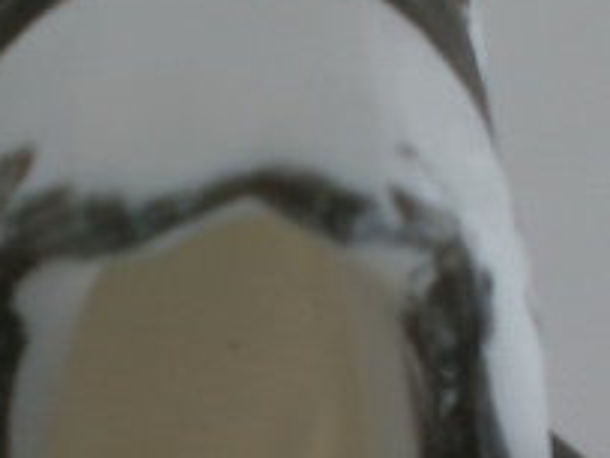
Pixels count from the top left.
closer one (the spot at (192,58), the spot at (575,220)): spot at (192,58)
the spot at (61,261) compared to the spot at (467,166), nearer: spot at (61,261)
the spot at (174,441) camera range (cm): 9.6
lens-to-spot at (127,154) distance (cm): 9.0
lens-to-spot at (438,441) distance (cm): 10.0
